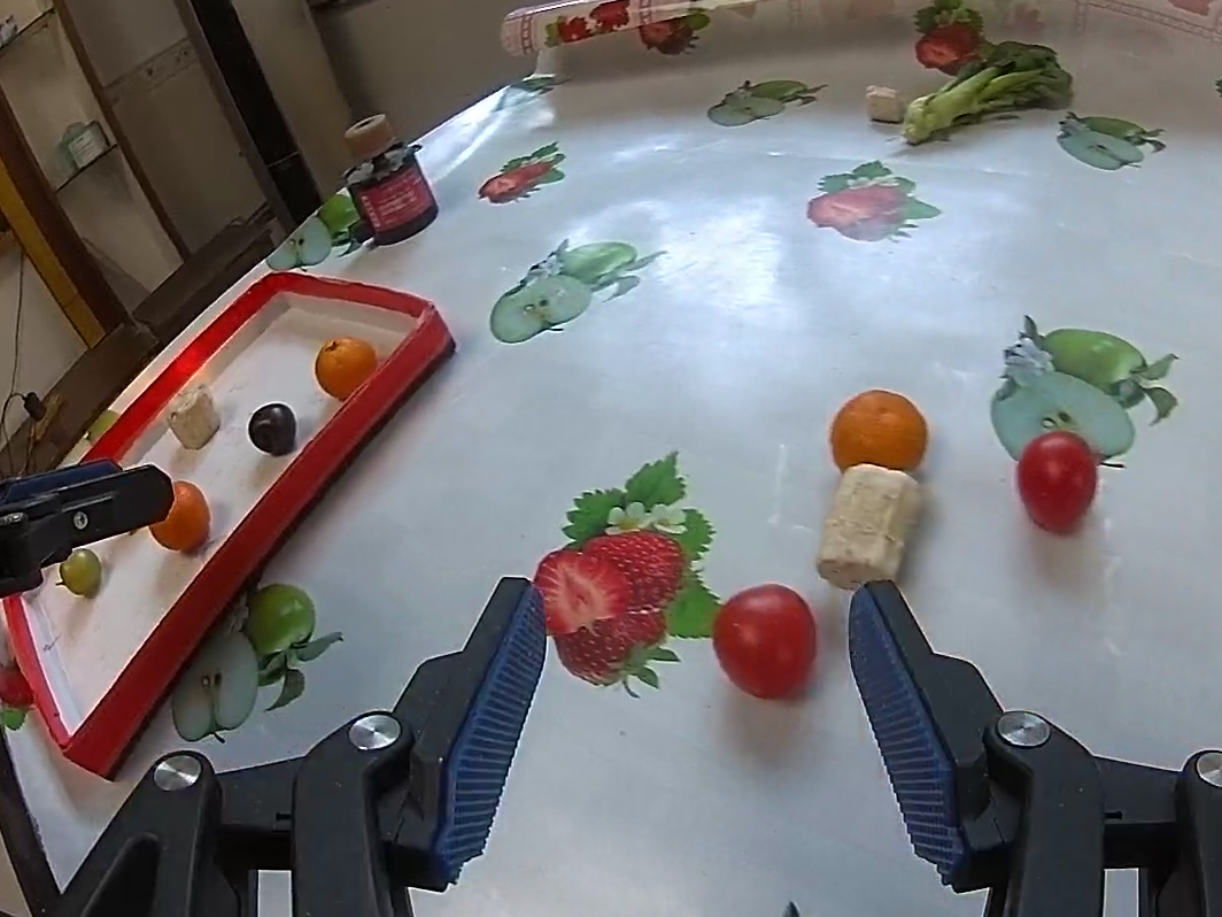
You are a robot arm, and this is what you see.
Input: What's the minimum gripper opening that fits around the red tomato at [760, 629]?
Output: Approximately 3.0 centimeters
Input: Determine the distance from the large orange at [179, 531] to the red tomato at [760, 629].
Output: Approximately 29.1 centimeters
